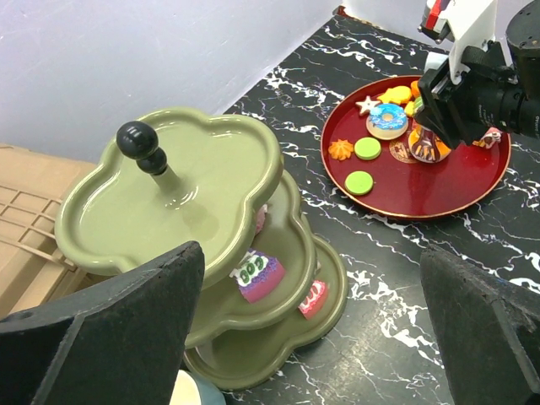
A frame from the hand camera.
### What advance is still needed to bring the fingertips level with the pink cake slice located at column 259, row 272 (inches)?
3.9

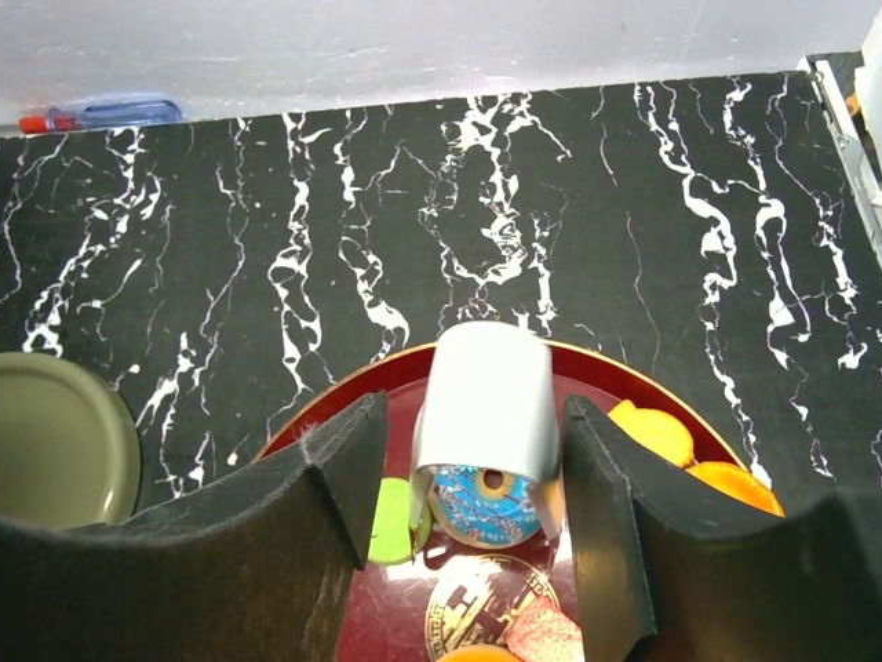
### What advance is still needed to bring the fingertips level with the tray located at column 437, row 603 (inches)?
0.4

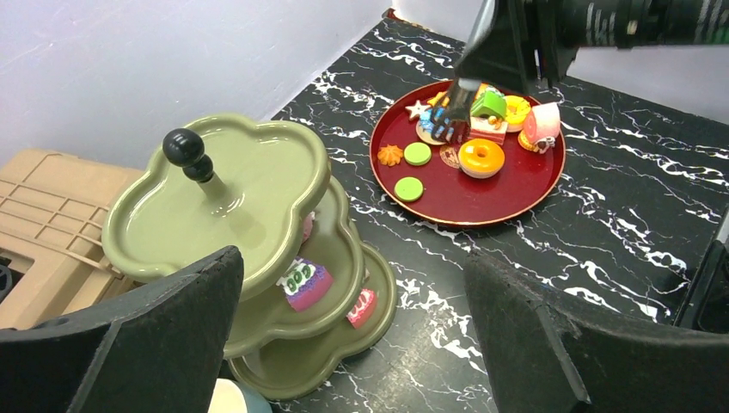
### What advance is still needed to bring the fingertips level with the pink cake slice located at column 307, row 281 (inches)?
3.8

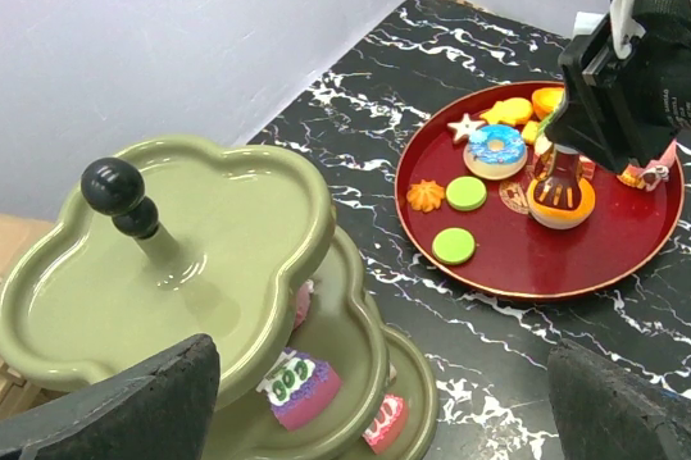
### What advance is still needed to bring the fingertips level with the round red tray located at column 533, row 262 (inches)?
11.6

